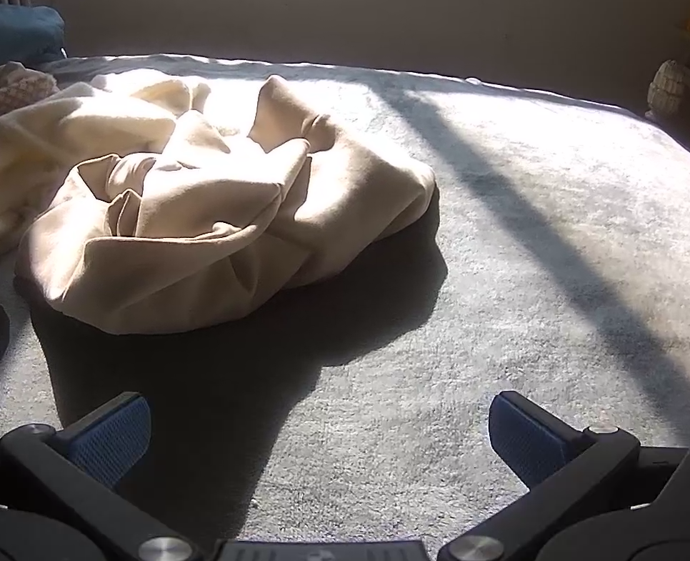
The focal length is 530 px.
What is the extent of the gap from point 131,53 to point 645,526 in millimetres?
1848

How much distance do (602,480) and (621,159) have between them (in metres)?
0.849

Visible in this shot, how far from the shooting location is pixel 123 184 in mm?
464

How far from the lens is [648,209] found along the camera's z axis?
666 mm

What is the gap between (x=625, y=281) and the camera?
524 mm

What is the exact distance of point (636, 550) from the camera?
0.179ft

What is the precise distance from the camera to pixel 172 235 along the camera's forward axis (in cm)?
36.1

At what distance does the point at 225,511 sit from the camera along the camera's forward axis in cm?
30.1

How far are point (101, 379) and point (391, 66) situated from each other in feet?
4.833

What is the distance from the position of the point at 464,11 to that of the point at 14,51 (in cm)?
127.6

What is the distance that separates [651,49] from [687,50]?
0.452ft

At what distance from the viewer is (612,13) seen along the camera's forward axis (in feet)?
4.623

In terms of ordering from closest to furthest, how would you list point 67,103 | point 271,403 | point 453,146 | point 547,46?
point 271,403, point 67,103, point 453,146, point 547,46

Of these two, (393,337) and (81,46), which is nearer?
(393,337)

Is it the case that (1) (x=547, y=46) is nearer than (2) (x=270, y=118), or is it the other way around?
(2) (x=270, y=118)

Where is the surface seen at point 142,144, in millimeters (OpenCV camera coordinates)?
(-235, -158, 579)

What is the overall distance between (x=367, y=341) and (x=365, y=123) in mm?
448

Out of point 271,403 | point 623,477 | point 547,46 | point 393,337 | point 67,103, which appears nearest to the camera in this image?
point 623,477

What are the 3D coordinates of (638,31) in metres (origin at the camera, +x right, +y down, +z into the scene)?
(0.969, -0.803, 1.422)

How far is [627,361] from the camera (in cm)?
43.2

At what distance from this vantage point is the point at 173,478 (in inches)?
12.32

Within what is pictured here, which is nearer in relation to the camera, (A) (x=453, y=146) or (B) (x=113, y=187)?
(B) (x=113, y=187)

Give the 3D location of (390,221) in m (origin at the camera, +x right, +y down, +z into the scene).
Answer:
(0.043, -0.055, 0.499)
